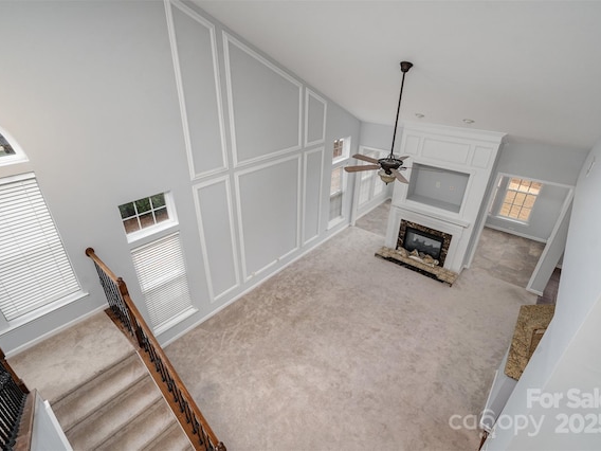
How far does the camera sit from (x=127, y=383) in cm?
324

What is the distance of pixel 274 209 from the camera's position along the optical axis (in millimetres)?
6089

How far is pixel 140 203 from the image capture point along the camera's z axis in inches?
164

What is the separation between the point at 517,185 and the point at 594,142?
4.08 m

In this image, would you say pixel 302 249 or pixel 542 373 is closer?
pixel 542 373

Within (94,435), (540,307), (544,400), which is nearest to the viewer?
(544,400)

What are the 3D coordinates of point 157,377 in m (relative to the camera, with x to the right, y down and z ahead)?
(-1.56, 1.66, 3.31)

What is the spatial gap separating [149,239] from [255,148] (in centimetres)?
222

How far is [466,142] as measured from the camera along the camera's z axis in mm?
5914

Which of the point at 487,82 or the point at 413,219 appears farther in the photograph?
the point at 413,219

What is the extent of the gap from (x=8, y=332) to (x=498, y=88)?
6301 mm

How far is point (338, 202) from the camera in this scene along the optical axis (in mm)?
8246

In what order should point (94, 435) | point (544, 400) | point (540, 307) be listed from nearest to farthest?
point (544, 400), point (94, 435), point (540, 307)

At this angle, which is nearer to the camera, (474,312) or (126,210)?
(126,210)

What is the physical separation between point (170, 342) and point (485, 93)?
19.7 feet

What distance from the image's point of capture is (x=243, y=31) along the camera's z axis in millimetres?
4149

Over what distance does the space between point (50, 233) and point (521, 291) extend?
8.26 metres

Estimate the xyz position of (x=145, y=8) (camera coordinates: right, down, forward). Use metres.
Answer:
(-1.73, -2.41, 3.38)

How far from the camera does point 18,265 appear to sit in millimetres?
3264

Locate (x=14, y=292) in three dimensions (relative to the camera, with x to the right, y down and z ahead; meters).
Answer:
(-3.14, 0.74, 3.31)

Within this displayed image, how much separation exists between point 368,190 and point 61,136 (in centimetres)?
789

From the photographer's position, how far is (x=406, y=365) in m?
4.94

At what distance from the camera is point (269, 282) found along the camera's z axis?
6665 mm
